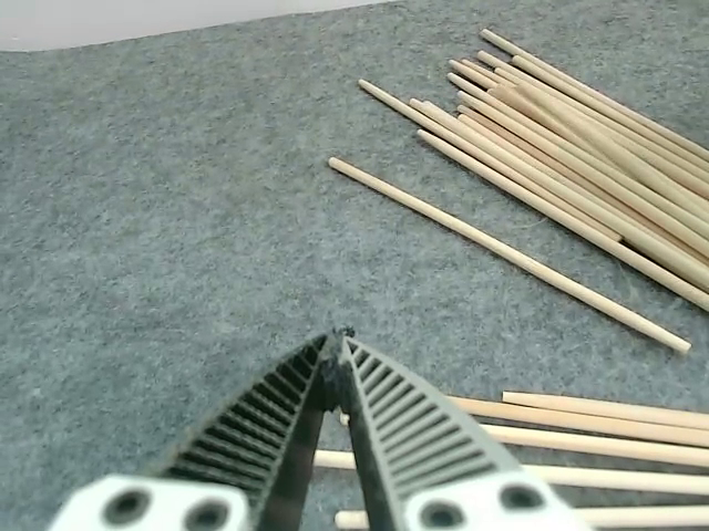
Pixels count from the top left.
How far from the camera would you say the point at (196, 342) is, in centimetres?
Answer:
around 23.2 cm
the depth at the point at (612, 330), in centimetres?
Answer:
around 20.2 cm
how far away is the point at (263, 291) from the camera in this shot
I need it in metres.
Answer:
around 0.243 m
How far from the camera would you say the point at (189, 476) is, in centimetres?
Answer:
around 8.2 cm
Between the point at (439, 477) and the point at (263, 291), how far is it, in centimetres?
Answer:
around 17.4 cm
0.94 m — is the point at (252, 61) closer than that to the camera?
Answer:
yes
